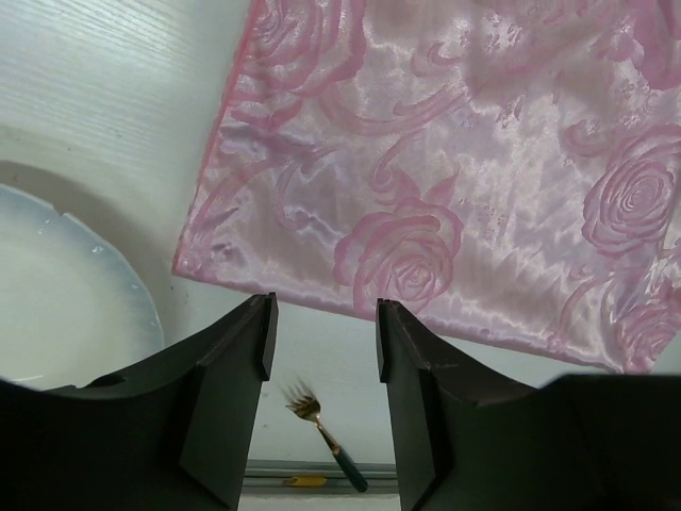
from the fingertips, is the fork under 16 centimetres away
Answer:
No
